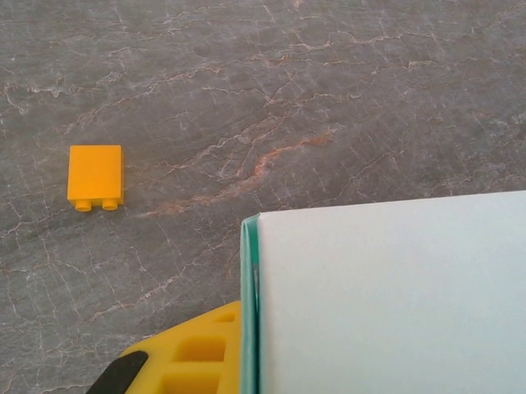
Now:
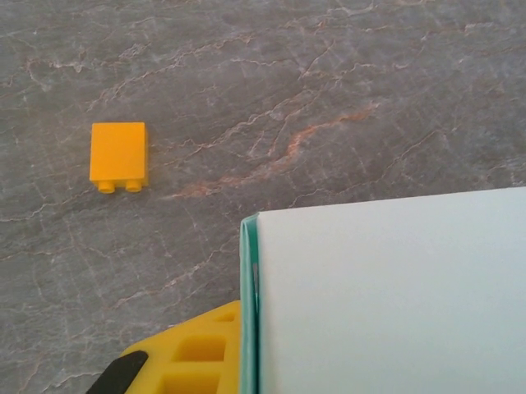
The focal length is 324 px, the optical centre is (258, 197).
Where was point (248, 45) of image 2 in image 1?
[218, 75]
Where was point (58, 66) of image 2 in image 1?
[36, 90]
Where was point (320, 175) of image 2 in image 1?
[284, 193]
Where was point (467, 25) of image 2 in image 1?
[410, 62]
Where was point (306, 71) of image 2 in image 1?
[271, 99]
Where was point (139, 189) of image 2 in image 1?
[115, 207]
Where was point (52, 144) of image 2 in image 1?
[29, 165]
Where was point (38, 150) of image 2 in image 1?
[14, 171]
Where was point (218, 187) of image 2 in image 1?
[190, 205]
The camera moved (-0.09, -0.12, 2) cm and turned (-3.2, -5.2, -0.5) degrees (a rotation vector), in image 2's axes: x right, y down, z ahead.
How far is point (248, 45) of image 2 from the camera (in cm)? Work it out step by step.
Match in image 1: (218, 75)
Lens distortion: small
Corrected for the turn = (218, 75) rotated by (3.2, 5.2, 0.5) degrees = (248, 55)
Parallax in y = 55 - 45 = 10 px
Pixels from centre = 55 - 197 = -142 px
Depth = (focal length * move down - pixels from centre * move ahead) / parallax = (324 * (-0.12) - (-142) * 2) / 10 = (-38.88 - (-284)) / 10 = 245.12 / 10 = 24.5 cm
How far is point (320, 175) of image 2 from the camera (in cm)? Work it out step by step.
Match in image 1: (284, 193)
Lens distortion: small
Corrected for the turn = (284, 193) rotated by (3.2, 5.2, 0.5) degrees = (314, 175)
Parallax in x = 314 - 320 = -6 px, too small to triangulate
Depth by eye: about 23.2 cm
